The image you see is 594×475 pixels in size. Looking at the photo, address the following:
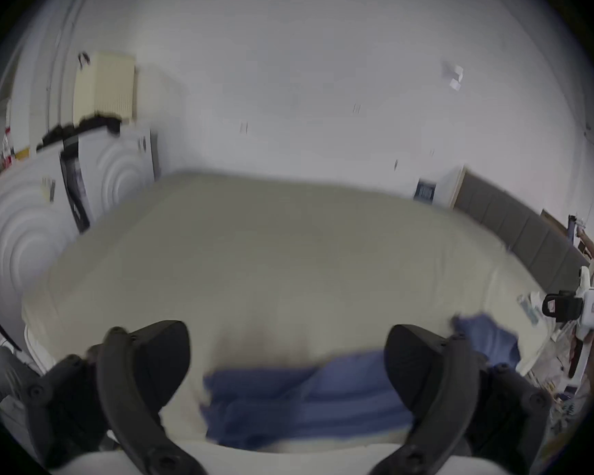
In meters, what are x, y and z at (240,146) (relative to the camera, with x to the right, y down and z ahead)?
(-0.334, -0.544, 1.047)

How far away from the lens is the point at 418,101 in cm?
85.9

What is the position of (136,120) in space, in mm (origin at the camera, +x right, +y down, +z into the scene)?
(-1086, -799, 856)

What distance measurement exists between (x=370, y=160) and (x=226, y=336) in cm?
117.4

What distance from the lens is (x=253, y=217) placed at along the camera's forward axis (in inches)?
25.76

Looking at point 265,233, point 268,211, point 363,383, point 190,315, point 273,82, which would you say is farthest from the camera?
point 273,82

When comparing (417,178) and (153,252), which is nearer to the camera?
(153,252)

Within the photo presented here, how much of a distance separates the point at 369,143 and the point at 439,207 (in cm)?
72.8

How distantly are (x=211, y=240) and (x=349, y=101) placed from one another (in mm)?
1029

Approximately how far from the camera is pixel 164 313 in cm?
29.5

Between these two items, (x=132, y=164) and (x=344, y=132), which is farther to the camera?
(x=344, y=132)

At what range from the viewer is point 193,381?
21.0 centimetres

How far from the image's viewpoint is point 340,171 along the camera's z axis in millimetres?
1127

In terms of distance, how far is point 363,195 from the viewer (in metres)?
1.070

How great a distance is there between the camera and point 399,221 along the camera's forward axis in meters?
0.825

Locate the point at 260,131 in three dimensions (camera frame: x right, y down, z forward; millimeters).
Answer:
(-210, -616, 1004)

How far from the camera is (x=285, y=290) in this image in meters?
0.404

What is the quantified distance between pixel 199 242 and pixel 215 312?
24.1 centimetres

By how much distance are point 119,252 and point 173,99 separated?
1058 millimetres

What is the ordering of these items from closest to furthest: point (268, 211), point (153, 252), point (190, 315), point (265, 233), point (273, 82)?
point (190, 315), point (153, 252), point (265, 233), point (268, 211), point (273, 82)

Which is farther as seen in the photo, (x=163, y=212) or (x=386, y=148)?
(x=386, y=148)

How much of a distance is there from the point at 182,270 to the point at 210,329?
0.175 m

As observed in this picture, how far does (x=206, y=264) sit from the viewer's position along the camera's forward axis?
0.429 m
